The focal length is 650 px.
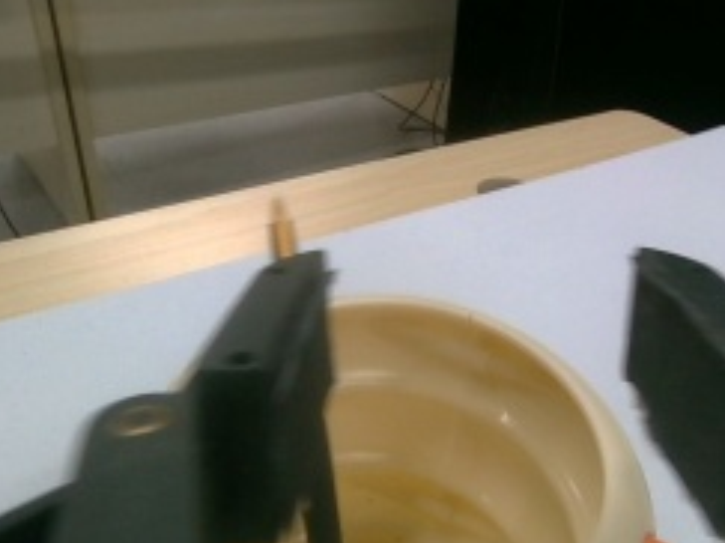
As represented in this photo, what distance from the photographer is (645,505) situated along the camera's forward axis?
116 mm

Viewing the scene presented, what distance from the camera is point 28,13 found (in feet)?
3.937

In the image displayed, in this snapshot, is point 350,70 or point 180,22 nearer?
point 180,22

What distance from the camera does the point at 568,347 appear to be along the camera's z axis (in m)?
0.295

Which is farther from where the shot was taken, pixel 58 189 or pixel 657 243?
pixel 58 189

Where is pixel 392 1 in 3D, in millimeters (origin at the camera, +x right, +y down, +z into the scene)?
(79, -692, 1643)

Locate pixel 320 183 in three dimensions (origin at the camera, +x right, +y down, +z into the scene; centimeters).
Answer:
(-2.8, -6.1, 45.0)

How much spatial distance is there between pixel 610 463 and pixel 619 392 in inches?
6.83

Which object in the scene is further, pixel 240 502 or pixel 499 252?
pixel 499 252

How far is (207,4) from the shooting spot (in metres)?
1.382

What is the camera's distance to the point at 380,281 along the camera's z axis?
0.327 meters

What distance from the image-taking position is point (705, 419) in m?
0.078

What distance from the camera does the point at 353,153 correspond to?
6.206 feet

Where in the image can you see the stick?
[281,228]

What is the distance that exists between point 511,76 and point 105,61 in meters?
0.845

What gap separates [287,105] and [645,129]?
4.278ft

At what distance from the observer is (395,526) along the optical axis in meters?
0.187

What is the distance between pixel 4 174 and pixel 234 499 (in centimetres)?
149.2
